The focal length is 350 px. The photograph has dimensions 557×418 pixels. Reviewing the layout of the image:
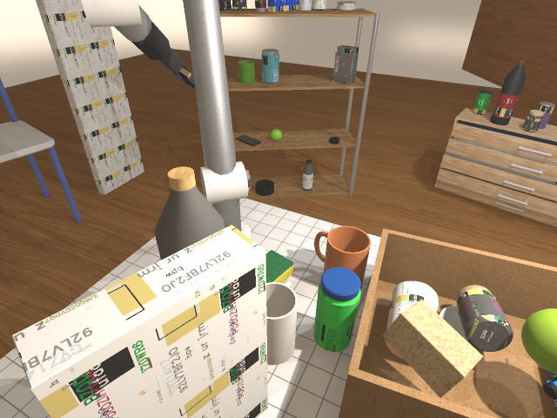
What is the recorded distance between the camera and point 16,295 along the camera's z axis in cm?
145.2

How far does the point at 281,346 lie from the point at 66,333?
13.15 inches

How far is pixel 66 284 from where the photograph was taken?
1.506 metres

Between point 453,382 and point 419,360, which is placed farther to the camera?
point 419,360

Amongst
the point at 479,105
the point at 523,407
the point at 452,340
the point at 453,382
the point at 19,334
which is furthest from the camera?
the point at 479,105

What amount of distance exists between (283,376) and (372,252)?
13.64 inches

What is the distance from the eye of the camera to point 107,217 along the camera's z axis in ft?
6.262

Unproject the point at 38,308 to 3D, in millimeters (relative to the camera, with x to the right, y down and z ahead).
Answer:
(-951, 395, 1398)

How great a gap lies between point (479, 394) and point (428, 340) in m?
0.167

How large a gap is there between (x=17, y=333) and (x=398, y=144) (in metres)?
2.786

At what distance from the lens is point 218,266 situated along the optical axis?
1.016 ft

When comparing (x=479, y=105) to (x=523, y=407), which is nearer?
(x=523, y=407)

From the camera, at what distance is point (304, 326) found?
607 mm

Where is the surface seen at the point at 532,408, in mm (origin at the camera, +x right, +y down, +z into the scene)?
(356, 280, 494)

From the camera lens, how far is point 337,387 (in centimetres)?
52.0

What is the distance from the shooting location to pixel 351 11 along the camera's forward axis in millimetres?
1636

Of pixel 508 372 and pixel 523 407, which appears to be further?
pixel 508 372

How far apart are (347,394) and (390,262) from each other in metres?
0.291

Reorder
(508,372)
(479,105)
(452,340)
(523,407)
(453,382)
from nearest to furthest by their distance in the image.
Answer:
1. (453,382)
2. (452,340)
3. (523,407)
4. (508,372)
5. (479,105)

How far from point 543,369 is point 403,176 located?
1875mm

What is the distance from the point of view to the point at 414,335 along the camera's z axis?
0.448m

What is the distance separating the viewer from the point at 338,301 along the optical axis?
500 mm

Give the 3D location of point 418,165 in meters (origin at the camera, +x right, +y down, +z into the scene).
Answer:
(0.970, -0.305, 2.448)
